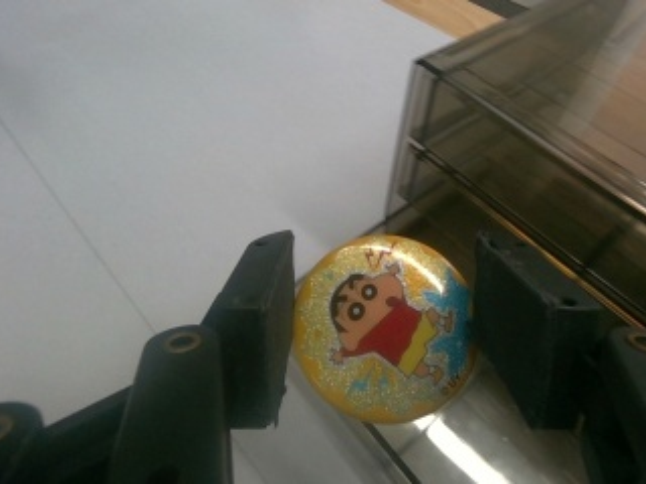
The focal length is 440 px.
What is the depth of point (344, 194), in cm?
24.8
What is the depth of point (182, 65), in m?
0.312
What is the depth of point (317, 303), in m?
0.086
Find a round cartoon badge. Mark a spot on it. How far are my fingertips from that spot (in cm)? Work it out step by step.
Where the fingertips would meet: at (381, 267), depth: about 11.2 cm
Round cartoon badge: at (384, 351), depth: about 8.3 cm
Ahead = object depth - fingertip depth = 8.3 - 11.2 = -2.9 cm
Right of the fingertips: about -0.2 cm
Down from the fingertips: about 1.4 cm
Straight-line distance = sqrt(ahead^2 + right^2 + down^2) = sqrt((-2.9)^2 + (-0.2)^2 + 1.4^2) = 3.2 cm
